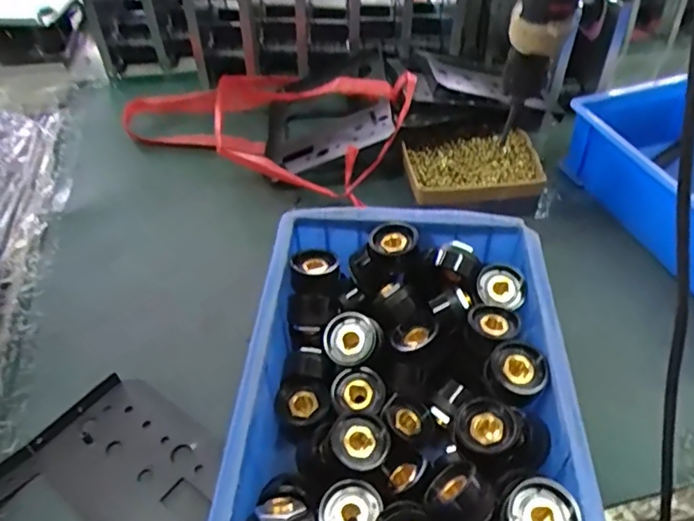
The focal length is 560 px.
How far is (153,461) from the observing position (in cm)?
39.7

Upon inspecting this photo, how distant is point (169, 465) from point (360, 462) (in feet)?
0.461

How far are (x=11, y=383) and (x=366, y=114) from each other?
16.04 inches

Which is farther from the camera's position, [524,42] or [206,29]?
[206,29]

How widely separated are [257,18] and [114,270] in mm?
386

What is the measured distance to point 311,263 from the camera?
1.425ft

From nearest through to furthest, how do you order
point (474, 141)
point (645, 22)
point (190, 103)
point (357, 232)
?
point (357, 232)
point (474, 141)
point (190, 103)
point (645, 22)

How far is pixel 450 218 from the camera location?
446mm

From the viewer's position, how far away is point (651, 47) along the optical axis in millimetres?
882

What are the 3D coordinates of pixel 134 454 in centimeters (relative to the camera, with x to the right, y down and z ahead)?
(-14.8, 13.6, 40.1)

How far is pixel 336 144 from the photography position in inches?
23.30

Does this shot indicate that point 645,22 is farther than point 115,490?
Yes

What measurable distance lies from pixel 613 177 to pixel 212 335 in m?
0.420

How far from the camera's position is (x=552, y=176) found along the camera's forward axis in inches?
24.85

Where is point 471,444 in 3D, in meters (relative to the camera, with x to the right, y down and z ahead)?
(0.075, 0.110, 0.328)

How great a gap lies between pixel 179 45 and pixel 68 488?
59.8cm

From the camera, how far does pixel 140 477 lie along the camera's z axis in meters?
0.390

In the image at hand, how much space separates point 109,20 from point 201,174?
35.7 centimetres

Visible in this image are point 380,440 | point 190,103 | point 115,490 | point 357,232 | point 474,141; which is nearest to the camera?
point 380,440

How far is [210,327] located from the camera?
49.9 centimetres

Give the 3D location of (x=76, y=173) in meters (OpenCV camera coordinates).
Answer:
(-0.299, -0.097, 0.640)

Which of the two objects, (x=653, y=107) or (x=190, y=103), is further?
(x=190, y=103)

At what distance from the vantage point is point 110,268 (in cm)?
55.4
